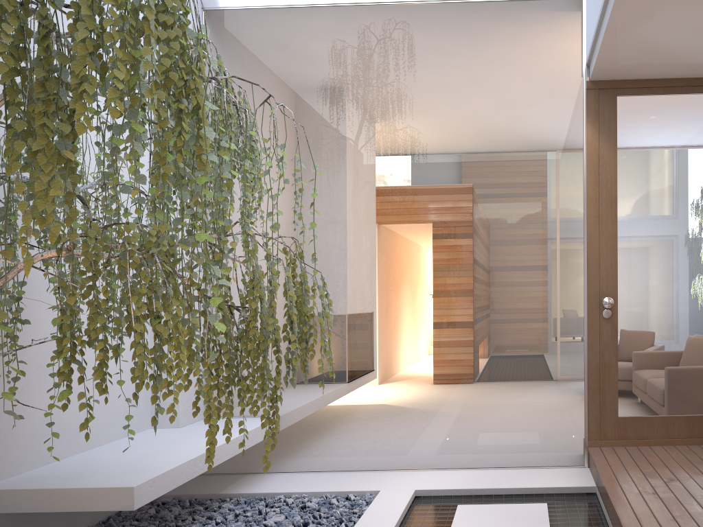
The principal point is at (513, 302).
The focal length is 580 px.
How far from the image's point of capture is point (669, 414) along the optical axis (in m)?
3.89

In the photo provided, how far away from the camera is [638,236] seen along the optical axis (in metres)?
3.88

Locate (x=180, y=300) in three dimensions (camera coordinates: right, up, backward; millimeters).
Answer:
(-885, 4, -1534)

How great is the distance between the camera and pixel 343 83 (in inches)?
154

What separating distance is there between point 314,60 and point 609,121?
2043 millimetres

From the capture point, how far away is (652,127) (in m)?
3.88

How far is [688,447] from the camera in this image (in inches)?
150

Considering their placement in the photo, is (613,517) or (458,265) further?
(458,265)

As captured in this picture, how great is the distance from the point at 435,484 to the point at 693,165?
105 inches

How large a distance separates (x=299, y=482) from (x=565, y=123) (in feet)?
9.53

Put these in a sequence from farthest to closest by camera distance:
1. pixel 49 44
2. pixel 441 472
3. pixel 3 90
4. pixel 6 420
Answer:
pixel 441 472
pixel 6 420
pixel 3 90
pixel 49 44

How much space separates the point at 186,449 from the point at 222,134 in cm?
201

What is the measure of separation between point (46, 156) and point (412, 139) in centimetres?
293

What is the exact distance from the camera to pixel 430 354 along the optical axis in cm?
390

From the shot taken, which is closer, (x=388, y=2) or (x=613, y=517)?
(x=613, y=517)

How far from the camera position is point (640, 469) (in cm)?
336

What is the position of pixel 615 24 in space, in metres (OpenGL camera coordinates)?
(0.51, 1.48, -3.08)

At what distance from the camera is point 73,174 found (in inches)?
48.2

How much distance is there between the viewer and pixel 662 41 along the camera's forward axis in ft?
10.8

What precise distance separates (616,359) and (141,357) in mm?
2944

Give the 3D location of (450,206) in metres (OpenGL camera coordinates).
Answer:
(-0.44, 0.65, -3.90)

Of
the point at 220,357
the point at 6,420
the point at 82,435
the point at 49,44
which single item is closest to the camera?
the point at 49,44

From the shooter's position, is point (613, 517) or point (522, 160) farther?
point (522, 160)
